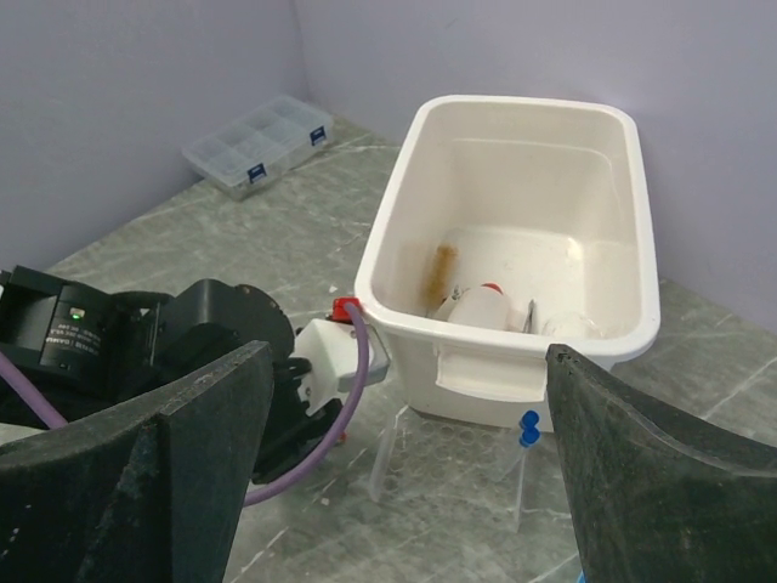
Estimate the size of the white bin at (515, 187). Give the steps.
Real size ~ 34.4 cm
Edge pixels: (500, 425), (519, 99)
Size in the image = sqrt((519 - 500)**2 + (425 - 99)**2) = 327 px
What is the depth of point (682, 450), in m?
0.075
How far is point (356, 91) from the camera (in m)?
0.843
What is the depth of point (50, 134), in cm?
65.1
